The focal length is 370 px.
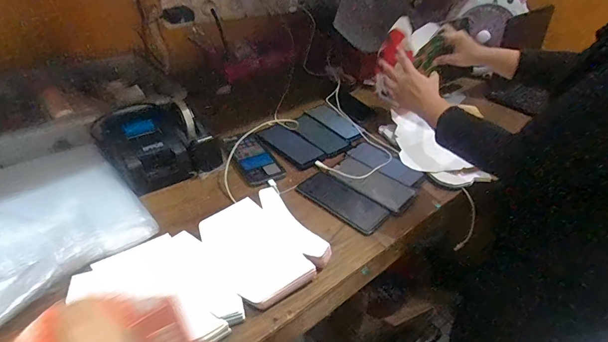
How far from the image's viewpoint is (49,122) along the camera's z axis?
2.142ft

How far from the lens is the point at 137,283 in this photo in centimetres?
49.5

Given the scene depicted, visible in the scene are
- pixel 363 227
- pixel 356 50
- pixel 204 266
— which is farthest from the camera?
pixel 356 50

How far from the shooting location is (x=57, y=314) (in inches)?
9.23

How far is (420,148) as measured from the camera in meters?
0.839

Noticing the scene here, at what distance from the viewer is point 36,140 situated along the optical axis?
25.27 inches

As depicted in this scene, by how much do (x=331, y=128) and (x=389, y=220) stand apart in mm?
296

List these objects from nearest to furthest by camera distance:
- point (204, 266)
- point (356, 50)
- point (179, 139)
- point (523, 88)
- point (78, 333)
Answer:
point (78, 333), point (204, 266), point (179, 139), point (523, 88), point (356, 50)

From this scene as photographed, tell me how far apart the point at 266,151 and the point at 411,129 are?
33.6 centimetres

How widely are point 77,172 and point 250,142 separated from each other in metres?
0.316

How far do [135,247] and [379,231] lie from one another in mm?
382

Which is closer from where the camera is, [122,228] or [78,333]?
[78,333]

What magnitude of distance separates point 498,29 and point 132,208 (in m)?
1.121

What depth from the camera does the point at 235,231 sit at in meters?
0.576

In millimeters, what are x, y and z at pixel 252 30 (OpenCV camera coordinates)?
(-125, -341, 894)

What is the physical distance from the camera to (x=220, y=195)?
26.11 inches

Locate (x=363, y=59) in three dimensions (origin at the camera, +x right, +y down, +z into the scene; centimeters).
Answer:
(15.0, -28.2, 93.6)

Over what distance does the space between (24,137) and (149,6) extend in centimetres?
37.1

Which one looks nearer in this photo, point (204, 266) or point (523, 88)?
point (204, 266)

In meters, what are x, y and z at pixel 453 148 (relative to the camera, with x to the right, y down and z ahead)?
(0.264, -0.039, 0.652)

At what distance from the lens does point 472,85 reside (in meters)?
0.962

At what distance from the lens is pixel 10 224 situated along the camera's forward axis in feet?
1.785

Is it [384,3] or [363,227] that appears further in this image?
[384,3]
